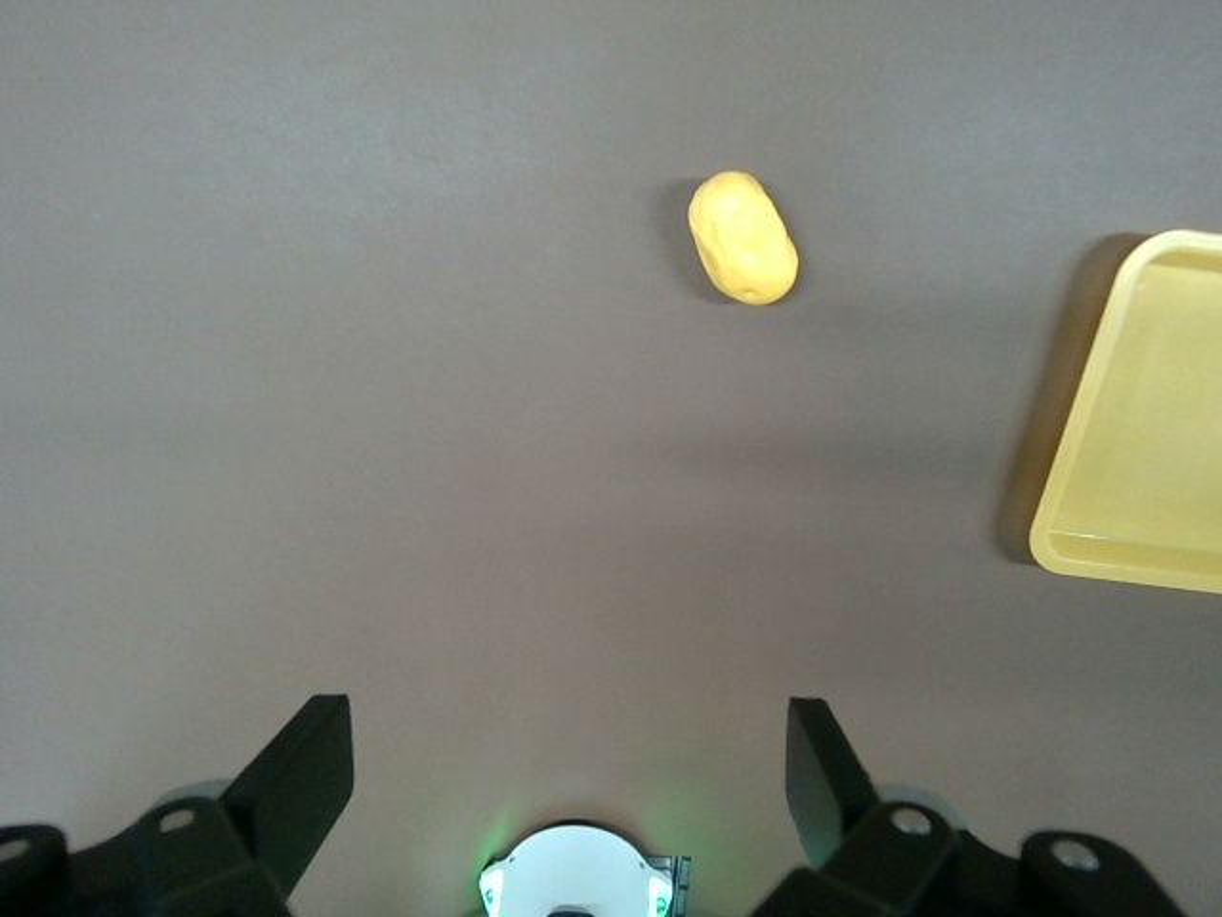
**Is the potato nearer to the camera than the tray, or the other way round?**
The potato.

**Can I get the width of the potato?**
5.9 centimeters.

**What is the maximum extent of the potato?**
8.9 centimeters.

